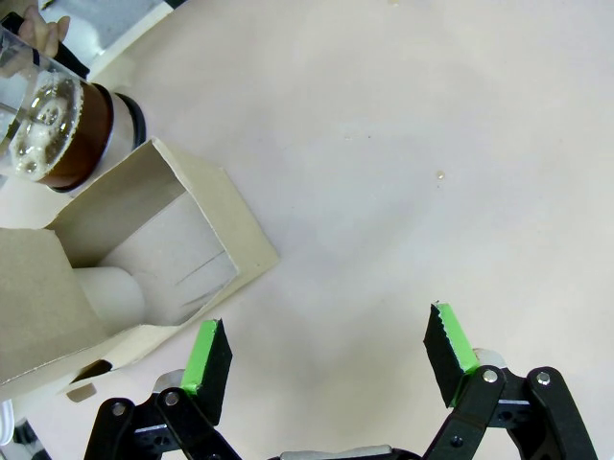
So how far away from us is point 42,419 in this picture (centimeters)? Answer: 27 cm.
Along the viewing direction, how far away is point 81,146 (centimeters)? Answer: It's roughly 21 cm from the lens.
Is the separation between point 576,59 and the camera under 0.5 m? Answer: yep
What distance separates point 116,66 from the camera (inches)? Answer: Its depth is about 11 in.
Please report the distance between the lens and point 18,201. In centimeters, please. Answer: About 29 cm.
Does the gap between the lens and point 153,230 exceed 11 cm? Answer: yep
